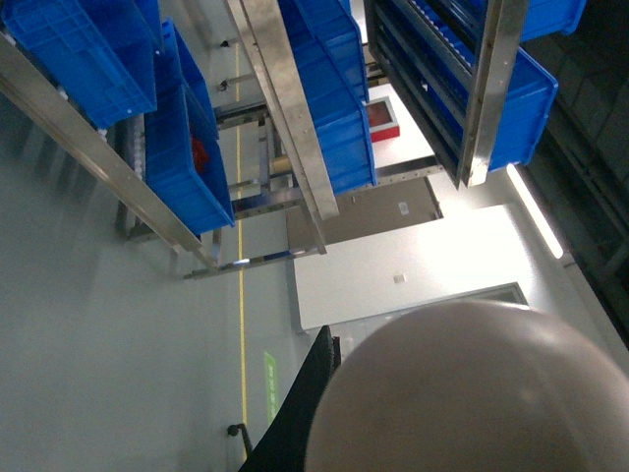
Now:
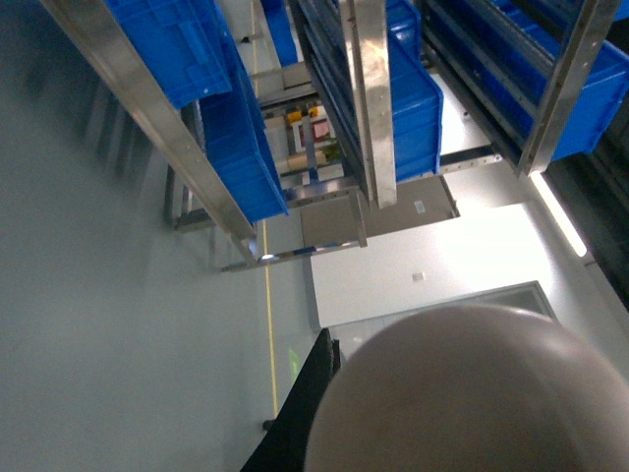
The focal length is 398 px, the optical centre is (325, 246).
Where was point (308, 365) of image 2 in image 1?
on the gripper
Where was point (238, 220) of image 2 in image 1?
[182, 233]
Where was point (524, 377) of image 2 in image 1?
on the gripper
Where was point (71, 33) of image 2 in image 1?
out of view
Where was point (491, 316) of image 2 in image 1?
on the gripper
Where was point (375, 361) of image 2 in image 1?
on the gripper
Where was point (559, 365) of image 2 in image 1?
on the gripper
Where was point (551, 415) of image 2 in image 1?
on the gripper
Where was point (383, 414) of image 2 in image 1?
on the gripper
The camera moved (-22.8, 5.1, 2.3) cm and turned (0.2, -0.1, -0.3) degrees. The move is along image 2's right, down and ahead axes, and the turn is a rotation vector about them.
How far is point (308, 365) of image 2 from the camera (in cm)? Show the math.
Same point in image 1: it moves with the camera, so can't triangulate
Estimated depth ~ 10.8 cm
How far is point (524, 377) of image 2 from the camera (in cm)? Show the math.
Same point in image 1: it moves with the camera, so can't triangulate
Estimated depth ~ 7.1 cm
